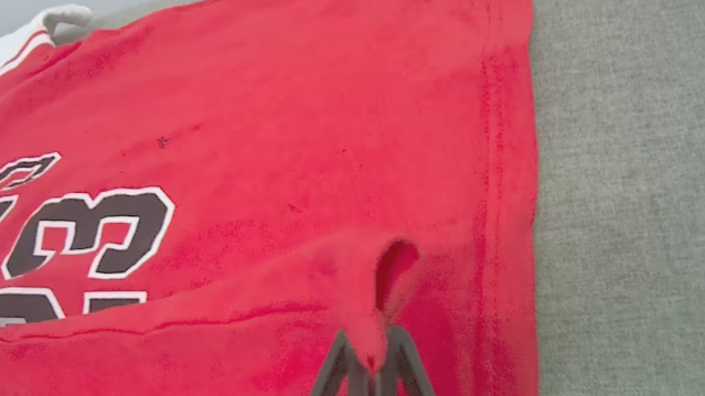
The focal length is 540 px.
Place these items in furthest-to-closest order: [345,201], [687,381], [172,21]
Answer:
[172,21], [345,201], [687,381]

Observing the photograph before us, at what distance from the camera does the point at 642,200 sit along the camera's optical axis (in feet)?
0.576

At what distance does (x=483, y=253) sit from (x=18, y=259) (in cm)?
20.4

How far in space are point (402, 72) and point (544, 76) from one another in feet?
0.189

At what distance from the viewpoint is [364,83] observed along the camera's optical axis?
0.238m

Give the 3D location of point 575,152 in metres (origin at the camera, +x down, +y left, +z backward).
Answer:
(-0.016, -0.079, -0.193)

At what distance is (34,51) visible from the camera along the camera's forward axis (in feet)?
1.114

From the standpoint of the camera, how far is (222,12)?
1.005 feet

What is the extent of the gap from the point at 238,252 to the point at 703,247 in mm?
156

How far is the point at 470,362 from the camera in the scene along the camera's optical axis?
15.7 centimetres

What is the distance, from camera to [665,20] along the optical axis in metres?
0.216

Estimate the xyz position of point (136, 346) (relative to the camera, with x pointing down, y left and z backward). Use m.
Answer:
(0.047, 0.068, -0.169)

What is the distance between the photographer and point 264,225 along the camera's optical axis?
0.209 metres

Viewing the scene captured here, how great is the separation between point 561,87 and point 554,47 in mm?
23

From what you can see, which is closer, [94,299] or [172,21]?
[94,299]

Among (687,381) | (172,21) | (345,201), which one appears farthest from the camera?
(172,21)

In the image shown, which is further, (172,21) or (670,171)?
(172,21)

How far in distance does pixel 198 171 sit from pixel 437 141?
104 mm

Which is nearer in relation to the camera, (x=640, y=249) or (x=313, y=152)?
(x=640, y=249)

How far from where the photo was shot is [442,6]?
250mm

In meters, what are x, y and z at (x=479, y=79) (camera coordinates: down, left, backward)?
(-0.046, -0.050, -0.216)

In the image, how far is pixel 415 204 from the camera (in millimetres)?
193

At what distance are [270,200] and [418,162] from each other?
0.060 metres
